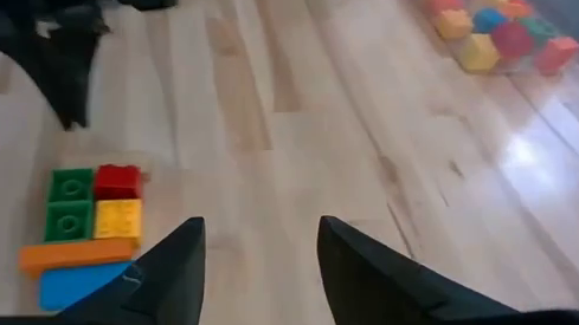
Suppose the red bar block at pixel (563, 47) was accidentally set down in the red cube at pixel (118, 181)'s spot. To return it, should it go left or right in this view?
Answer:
right
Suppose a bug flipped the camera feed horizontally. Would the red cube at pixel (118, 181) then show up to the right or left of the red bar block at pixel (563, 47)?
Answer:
right
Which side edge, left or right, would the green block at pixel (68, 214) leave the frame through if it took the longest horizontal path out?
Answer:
right
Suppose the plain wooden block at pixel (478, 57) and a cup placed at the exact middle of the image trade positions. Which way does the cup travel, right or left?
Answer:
right
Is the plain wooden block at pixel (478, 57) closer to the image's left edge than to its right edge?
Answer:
no
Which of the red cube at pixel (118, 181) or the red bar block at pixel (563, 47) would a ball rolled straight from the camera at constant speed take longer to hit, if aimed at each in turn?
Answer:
the red bar block
